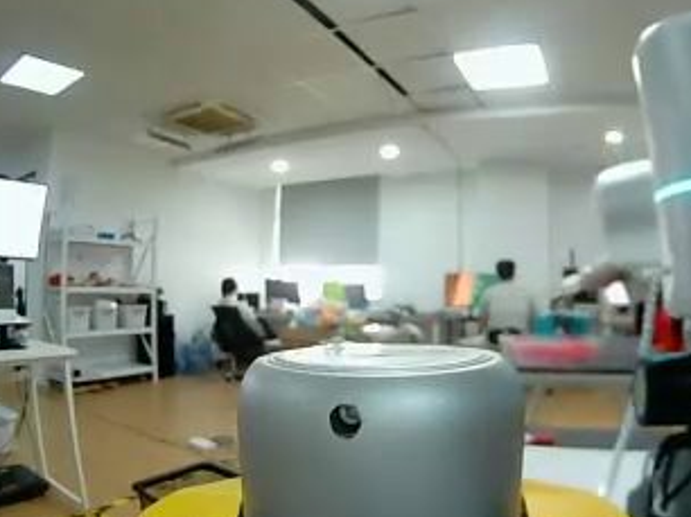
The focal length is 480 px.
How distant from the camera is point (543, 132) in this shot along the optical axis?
412.3 cm

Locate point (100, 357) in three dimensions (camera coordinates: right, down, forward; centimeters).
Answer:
(-256.8, 99.4, 444.5)

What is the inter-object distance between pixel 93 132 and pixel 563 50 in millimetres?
4475

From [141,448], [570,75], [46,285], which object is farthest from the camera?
[46,285]

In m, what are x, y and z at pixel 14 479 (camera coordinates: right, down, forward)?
(-1.663, 1.044, 1.751)

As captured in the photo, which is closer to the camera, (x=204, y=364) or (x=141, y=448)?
(x=141, y=448)

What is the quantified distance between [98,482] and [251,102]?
3.251m

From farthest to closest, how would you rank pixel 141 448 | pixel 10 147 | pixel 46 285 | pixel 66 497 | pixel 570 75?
pixel 10 147 > pixel 46 285 > pixel 570 75 > pixel 141 448 > pixel 66 497

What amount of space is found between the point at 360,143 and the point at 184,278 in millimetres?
2580

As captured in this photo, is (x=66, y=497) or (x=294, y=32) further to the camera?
(x=294, y=32)

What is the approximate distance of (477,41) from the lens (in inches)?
112.92

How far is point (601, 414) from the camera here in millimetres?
3103

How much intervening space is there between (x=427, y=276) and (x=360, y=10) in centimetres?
328.0

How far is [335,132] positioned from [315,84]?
3.000 feet

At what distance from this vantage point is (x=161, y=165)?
17.380 ft

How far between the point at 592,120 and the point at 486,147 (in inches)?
47.57

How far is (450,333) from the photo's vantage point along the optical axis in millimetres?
4920

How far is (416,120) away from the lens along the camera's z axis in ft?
13.700

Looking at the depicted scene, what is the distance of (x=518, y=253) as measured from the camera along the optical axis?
4920 millimetres

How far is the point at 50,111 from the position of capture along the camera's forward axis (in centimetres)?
378.0

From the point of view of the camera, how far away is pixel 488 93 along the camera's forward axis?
3.740m

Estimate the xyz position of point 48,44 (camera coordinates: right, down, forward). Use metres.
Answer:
(-2.106, -1.501, 2.632)

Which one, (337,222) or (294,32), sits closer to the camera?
(294,32)
